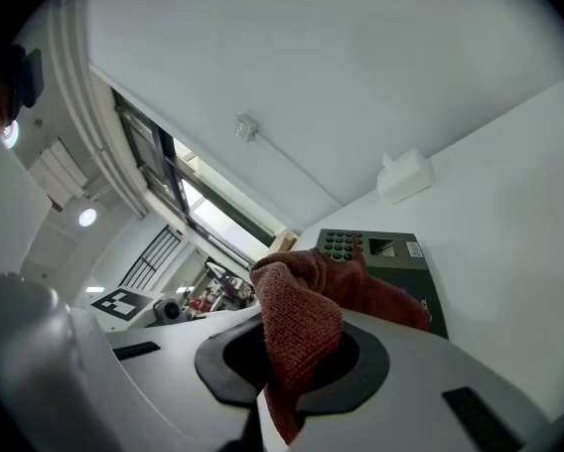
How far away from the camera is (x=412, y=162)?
0.20 m

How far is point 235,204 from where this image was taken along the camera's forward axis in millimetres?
1770

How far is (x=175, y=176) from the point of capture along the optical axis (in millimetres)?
2026

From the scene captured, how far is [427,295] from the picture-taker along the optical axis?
106 millimetres

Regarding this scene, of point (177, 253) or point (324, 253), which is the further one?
point (177, 253)

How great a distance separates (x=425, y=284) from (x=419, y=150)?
1.258 ft

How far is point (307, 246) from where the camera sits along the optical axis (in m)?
0.59

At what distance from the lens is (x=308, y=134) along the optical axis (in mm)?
451

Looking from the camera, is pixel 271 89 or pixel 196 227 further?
pixel 196 227

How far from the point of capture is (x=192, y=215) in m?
2.87

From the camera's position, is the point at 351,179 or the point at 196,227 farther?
the point at 196,227

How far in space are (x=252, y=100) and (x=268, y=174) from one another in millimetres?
308

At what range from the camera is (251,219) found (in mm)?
1782

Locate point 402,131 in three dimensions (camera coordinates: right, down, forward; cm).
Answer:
(30.2, -24.5, 27.9)

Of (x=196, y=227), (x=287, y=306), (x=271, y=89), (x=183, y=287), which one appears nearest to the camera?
(x=287, y=306)

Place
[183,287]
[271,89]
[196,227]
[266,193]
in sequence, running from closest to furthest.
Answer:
1. [271,89]
2. [266,193]
3. [196,227]
4. [183,287]

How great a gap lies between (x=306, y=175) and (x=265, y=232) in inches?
50.34

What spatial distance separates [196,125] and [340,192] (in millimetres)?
792

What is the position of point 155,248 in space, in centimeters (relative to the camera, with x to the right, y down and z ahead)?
(-395.8, 68.2, 395.2)

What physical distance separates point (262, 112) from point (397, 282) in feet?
2.00

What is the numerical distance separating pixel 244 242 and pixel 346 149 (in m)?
2.18

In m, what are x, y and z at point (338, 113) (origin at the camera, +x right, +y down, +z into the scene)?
(0.153, -0.319, 0.351)

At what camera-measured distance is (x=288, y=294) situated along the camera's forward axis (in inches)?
2.98
